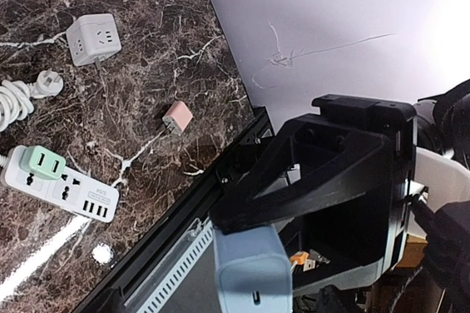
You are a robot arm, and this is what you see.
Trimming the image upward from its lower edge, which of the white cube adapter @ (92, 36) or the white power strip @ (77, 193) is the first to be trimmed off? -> the white power strip
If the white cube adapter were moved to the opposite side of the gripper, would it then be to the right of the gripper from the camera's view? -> yes
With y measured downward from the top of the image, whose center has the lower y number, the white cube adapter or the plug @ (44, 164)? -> the white cube adapter
